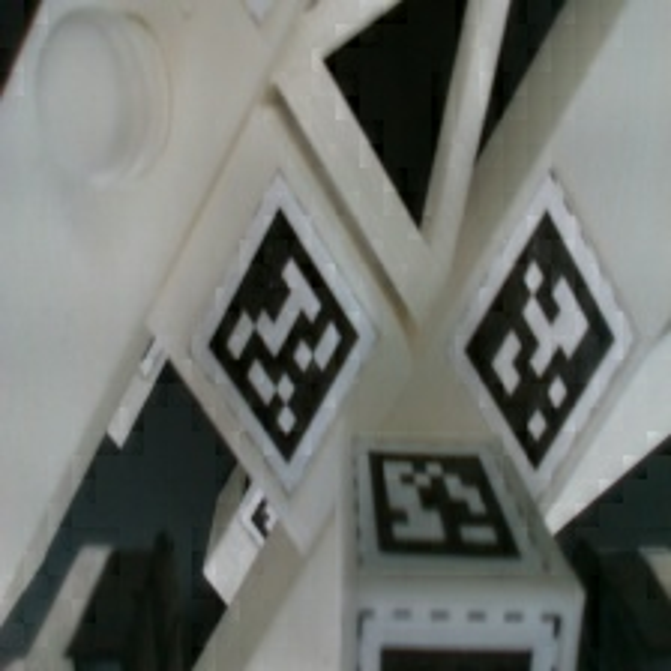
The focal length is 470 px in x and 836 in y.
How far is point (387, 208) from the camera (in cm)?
8.9
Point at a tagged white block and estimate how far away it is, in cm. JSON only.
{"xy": [450, 561], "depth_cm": 6.2}
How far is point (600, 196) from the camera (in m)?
0.08
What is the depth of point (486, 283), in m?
0.08
